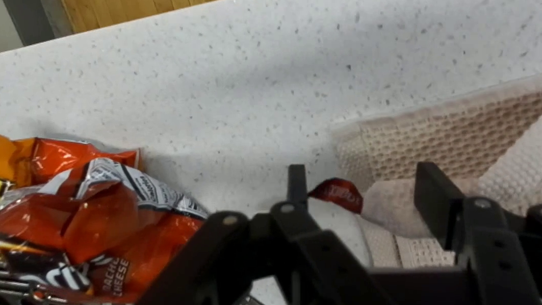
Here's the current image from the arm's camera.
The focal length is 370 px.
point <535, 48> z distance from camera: 16.4 cm
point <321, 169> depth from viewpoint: 22.9 cm
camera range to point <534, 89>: 17.0 cm
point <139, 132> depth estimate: 26.6 cm
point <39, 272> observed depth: 19.7 cm
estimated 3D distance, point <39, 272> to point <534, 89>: 26.0 cm
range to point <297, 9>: 19.4 cm
